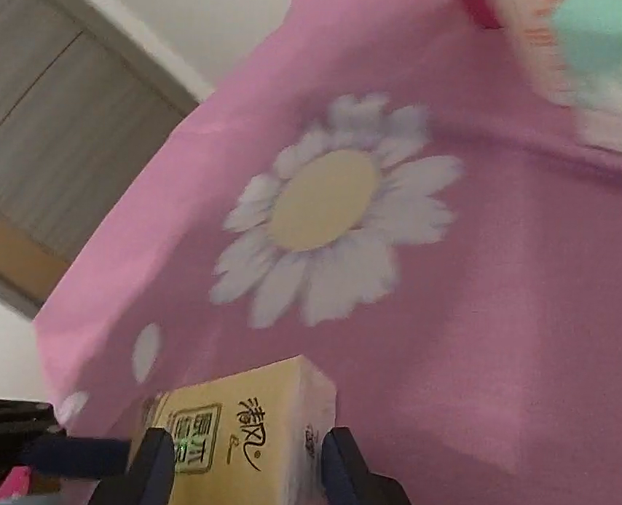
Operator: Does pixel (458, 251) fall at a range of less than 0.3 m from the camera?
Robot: yes
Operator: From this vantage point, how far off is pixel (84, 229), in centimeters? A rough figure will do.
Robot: About 126 cm.
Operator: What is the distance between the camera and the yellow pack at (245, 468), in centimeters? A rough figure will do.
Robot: Roughly 10 cm from the viewpoint.
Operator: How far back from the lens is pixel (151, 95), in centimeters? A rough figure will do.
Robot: 127 cm.
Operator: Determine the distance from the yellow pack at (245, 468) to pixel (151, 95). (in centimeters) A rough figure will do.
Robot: I'd say 138 cm.
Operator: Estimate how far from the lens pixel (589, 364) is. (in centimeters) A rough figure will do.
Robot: About 9 cm from the camera.
